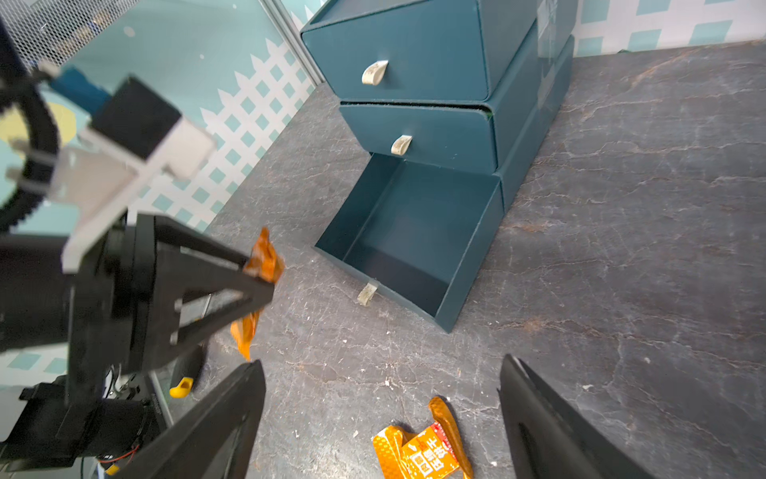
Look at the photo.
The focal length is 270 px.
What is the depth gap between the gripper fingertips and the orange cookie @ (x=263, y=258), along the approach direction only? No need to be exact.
12 cm
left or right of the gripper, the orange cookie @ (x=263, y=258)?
left
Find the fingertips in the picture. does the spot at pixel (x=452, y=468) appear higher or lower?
lower
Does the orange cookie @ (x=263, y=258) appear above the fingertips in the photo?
yes
